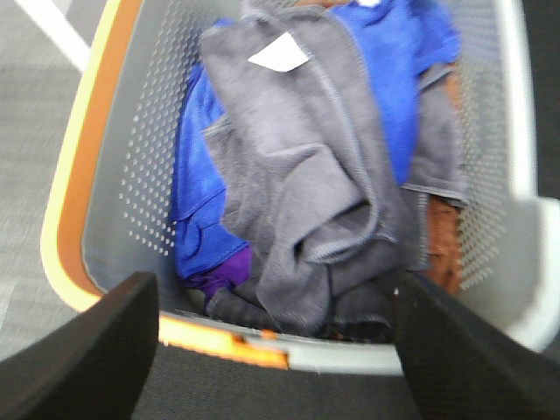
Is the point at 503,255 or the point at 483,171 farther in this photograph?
the point at 483,171

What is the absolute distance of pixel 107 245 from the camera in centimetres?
27.8

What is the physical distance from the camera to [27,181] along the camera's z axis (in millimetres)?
1300

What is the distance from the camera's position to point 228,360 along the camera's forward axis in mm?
378

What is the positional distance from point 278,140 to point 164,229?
0.130 m

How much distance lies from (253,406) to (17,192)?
120.8 cm

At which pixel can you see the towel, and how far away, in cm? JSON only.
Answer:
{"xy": [297, 176], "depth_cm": 28.4}

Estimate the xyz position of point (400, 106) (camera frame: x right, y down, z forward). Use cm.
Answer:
(10.5, -7.3, 37.2)

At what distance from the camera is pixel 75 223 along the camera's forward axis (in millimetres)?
249

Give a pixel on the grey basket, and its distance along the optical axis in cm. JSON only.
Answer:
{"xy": [144, 166], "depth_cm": 33.4}

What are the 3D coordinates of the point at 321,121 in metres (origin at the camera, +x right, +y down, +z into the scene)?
(0.032, -0.051, 0.317)

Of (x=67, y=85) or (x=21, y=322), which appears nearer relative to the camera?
(x=21, y=322)

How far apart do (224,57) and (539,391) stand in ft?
1.137

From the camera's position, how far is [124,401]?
3.83 inches

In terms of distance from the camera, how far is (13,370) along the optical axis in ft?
0.232

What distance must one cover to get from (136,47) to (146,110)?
4.6 centimetres

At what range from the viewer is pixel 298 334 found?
0.280 meters

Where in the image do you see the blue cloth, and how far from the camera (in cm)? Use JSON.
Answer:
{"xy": [393, 78], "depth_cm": 38.7}

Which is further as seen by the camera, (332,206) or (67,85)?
(67,85)

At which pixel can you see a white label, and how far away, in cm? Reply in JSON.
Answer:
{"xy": [278, 54], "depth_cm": 30.8}

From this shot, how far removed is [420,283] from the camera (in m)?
0.109
